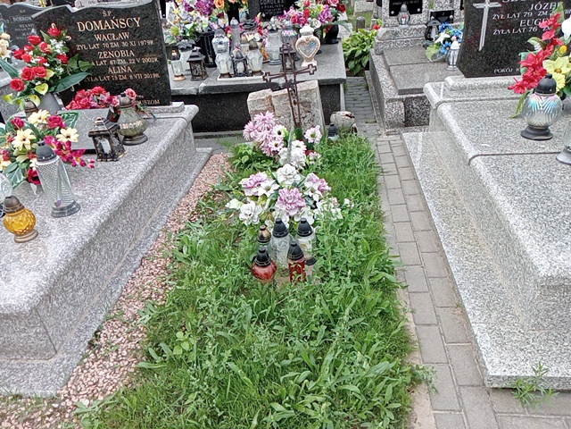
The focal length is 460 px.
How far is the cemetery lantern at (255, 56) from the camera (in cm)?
397.0
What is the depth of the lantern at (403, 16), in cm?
500.0
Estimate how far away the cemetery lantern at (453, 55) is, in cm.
414.4
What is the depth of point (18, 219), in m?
1.93
